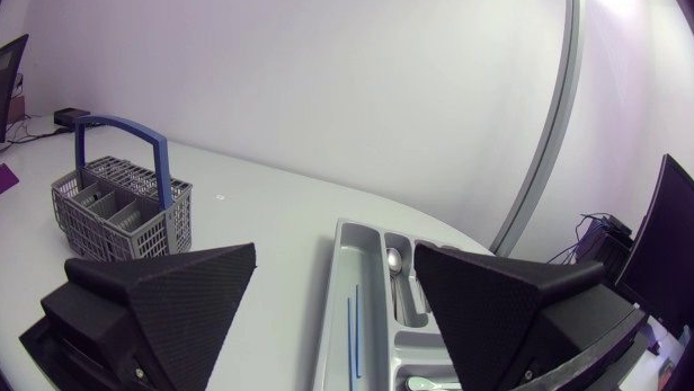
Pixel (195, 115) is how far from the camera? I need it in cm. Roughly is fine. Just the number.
73
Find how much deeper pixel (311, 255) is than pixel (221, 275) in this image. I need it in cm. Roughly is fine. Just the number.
39
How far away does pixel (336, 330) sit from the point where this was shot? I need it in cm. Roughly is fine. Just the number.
32
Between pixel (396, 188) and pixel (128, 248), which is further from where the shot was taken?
pixel (396, 188)
